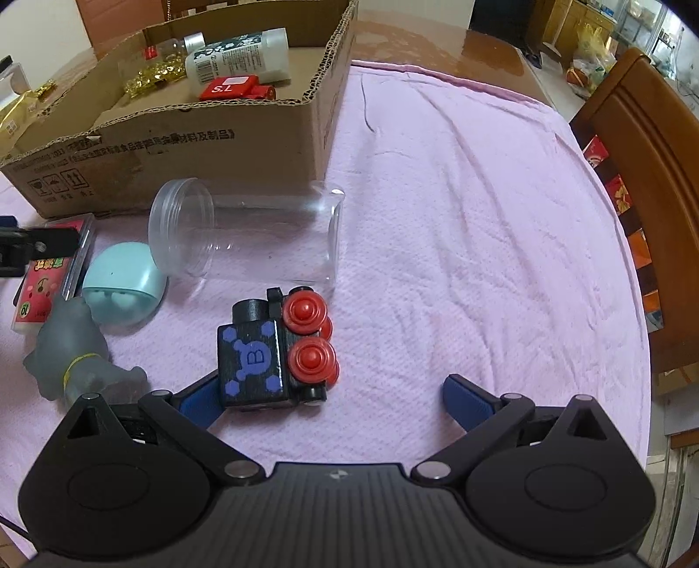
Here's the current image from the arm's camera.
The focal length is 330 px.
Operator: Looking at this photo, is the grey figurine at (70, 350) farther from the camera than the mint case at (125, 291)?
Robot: No
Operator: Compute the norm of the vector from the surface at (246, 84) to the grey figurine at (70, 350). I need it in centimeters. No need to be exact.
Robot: 19
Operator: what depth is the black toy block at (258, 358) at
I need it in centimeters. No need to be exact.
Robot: 13
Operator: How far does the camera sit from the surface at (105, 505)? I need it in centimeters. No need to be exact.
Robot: 4
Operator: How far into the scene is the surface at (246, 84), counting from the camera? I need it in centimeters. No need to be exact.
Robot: 18
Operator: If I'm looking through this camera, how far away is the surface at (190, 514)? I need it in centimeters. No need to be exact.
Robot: 4
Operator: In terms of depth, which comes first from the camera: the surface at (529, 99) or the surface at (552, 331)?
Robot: surface at (552, 331)
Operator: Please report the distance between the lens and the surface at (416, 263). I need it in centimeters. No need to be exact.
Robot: 18
